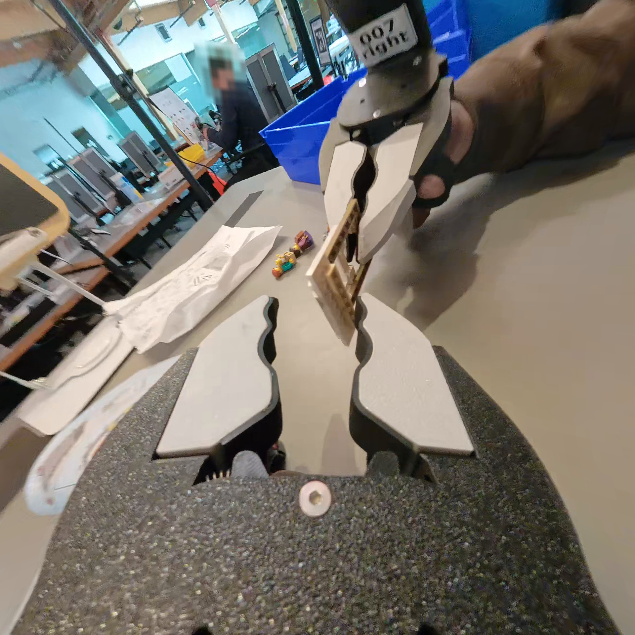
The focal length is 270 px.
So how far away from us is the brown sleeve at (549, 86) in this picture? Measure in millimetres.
approx. 207 mm
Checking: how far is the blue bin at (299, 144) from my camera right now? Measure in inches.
approx. 17.1 in
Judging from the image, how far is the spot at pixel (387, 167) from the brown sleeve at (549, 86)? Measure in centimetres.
approx. 16.5 cm
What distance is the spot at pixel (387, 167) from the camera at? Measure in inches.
approx. 6.7 in
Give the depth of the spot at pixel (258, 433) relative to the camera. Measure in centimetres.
approx. 7.0 cm
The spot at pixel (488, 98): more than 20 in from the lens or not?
nope
